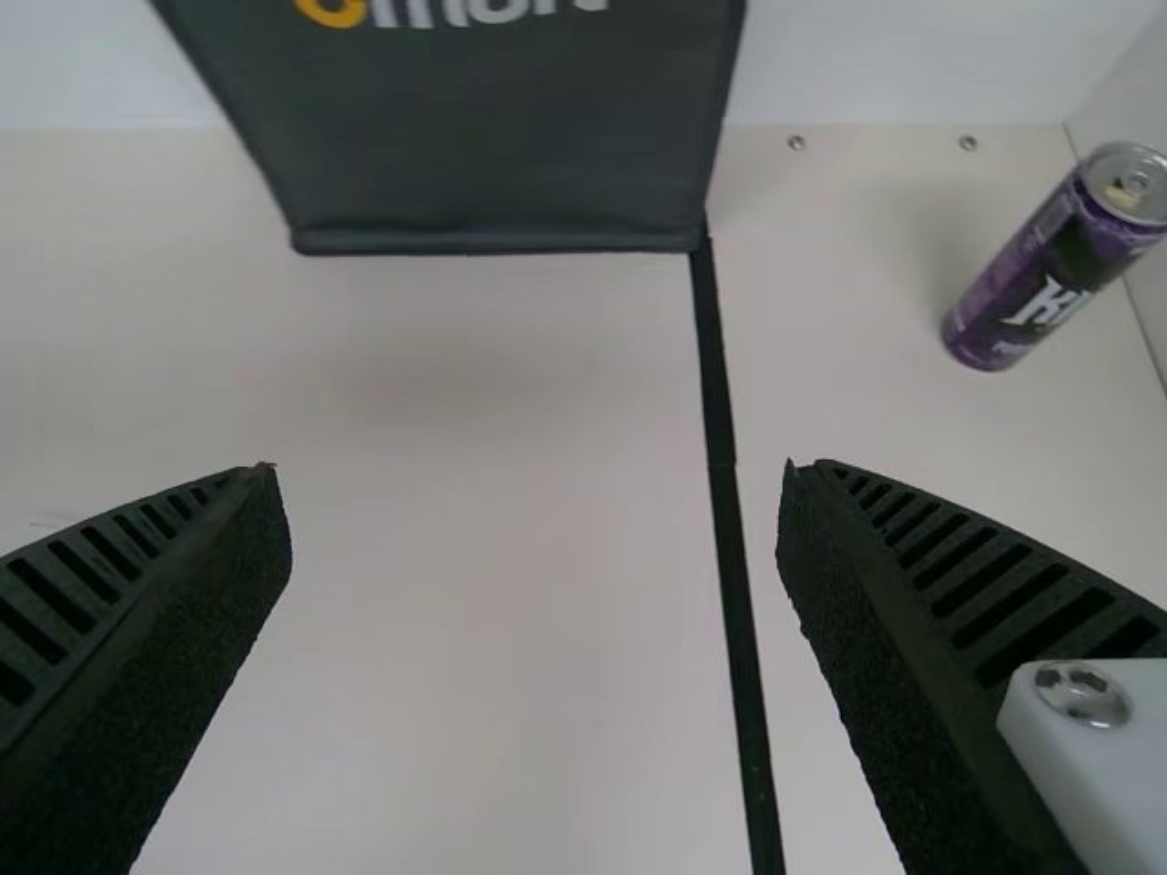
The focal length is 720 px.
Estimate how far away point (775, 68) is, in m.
0.521
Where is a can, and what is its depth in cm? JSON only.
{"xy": [1104, 217], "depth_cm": 36.2}
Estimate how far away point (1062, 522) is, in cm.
44.4
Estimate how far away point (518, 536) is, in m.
0.434
